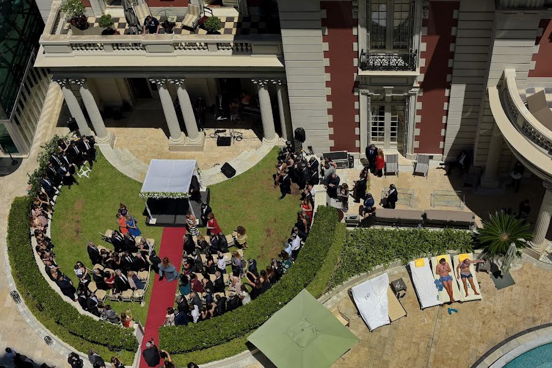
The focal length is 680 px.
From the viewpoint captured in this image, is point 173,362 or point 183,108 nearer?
point 173,362

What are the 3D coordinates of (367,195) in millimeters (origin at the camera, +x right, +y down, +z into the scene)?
(4871, 603, 36281)

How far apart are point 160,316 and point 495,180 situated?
19456mm

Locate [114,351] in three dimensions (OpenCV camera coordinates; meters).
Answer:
(-7.74, 8.01, 32.72)

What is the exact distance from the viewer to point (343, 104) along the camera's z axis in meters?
37.5

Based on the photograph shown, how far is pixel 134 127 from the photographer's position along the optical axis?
144 feet

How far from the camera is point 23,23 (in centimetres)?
4359

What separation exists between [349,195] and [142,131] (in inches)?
557

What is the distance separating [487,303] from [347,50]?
1442cm

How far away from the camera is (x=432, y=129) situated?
38.1 metres

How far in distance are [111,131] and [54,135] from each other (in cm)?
370

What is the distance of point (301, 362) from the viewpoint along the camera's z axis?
29.6 m

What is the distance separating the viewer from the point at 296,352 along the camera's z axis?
2986cm

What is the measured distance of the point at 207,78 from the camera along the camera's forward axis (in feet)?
139

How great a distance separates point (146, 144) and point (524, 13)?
2330 cm

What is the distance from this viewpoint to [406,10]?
33219 millimetres

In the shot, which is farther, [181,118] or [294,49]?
[181,118]

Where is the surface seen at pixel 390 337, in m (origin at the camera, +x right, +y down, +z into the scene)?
(5.45, 7.30, 32.56)

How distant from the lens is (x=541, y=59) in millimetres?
32875

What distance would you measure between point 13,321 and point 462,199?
24.7 meters
